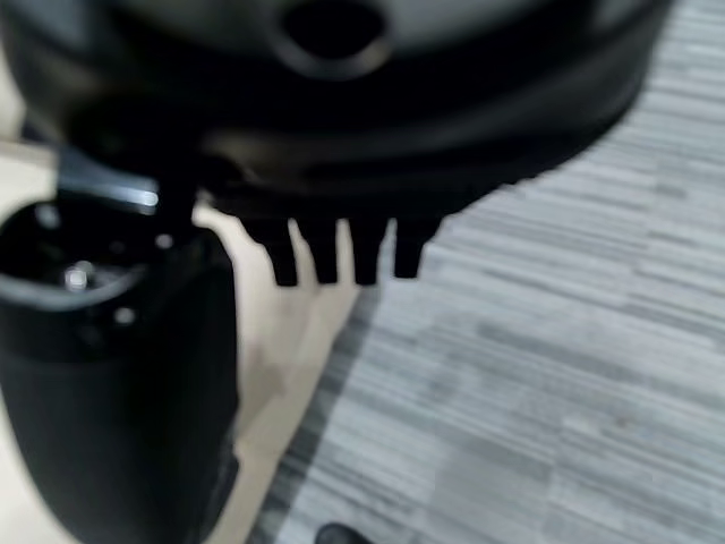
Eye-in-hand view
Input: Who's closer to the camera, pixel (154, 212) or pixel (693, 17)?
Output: Pixel (154, 212).
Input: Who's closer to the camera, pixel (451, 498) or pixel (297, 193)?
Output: Pixel (297, 193).
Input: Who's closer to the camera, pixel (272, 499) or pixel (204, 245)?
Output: Pixel (204, 245).
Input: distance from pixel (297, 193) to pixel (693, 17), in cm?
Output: About 146.9 centimeters.
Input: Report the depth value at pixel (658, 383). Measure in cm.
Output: About 56.5 centimeters.
